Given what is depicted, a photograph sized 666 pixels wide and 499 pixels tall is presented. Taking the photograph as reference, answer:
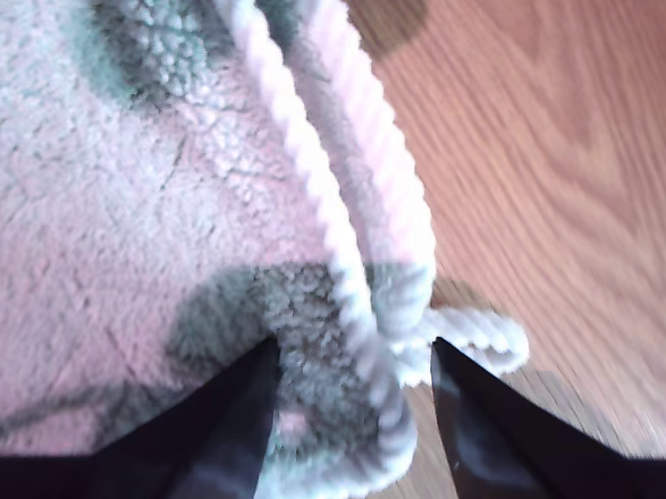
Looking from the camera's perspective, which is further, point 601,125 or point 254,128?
point 601,125

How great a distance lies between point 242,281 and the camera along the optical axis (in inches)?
5.03

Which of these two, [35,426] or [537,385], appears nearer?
[35,426]

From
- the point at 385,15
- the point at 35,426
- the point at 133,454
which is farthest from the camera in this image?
the point at 385,15

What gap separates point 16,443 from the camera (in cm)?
11.4

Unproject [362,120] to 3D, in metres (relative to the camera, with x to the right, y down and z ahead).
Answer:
(0.007, -0.031, 0.122)

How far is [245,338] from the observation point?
12.7 cm

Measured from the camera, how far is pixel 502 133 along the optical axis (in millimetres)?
169

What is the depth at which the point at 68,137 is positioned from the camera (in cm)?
12.1

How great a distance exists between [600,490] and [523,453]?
0.020 metres

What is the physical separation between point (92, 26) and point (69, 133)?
25 mm

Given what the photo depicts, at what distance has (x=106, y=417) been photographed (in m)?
0.116

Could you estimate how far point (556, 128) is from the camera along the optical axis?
0.571 ft

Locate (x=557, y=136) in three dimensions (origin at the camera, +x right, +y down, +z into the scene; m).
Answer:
(0.077, -0.039, 0.174)

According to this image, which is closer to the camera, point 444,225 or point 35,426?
point 35,426

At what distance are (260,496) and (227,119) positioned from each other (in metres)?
0.090

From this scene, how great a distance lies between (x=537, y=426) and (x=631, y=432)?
11.5 centimetres

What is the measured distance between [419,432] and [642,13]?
0.170 meters

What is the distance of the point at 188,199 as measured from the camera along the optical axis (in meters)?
0.126

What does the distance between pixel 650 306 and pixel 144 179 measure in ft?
0.557

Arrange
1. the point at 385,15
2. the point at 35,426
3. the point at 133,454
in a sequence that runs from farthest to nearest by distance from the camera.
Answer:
the point at 385,15
the point at 35,426
the point at 133,454

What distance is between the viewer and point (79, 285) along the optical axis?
4.73 inches

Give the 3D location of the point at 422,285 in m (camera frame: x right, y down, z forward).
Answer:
(0.022, 0.009, 0.124)
